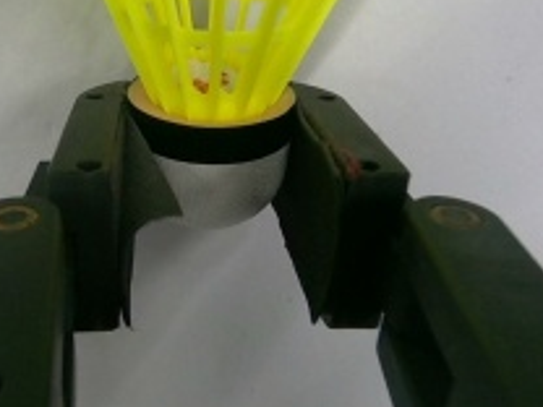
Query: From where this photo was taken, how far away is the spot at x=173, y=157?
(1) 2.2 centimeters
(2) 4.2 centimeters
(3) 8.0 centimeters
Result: (3)
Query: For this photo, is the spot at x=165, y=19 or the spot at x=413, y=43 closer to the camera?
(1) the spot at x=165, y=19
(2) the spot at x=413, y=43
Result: (1)
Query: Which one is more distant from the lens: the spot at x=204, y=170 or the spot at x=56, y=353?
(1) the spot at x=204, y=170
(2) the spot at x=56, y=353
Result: (1)
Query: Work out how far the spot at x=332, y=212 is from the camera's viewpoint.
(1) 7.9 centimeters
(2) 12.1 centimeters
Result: (1)
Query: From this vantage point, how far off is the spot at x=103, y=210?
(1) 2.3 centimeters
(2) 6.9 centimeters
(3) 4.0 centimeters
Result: (2)
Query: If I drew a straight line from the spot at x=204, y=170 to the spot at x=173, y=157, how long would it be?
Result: 0.5 centimeters
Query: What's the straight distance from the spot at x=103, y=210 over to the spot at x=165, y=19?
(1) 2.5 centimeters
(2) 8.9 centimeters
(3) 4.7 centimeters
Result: (1)
